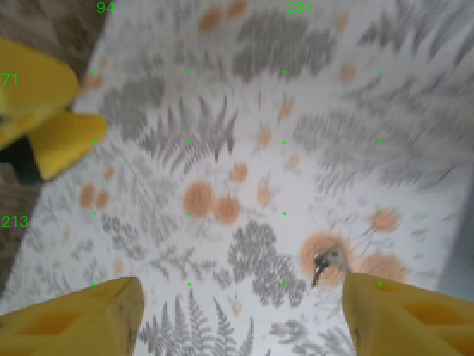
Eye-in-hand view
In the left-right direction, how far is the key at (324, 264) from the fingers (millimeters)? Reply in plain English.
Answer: Laterally, the key at (324, 264) lies away from the gripper tips by 67 millimeters right.
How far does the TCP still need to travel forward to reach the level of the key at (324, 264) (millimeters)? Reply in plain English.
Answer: Only counting the approach direction, the key at (324, 264) is forward of the fingertip plane by 109 millimeters.
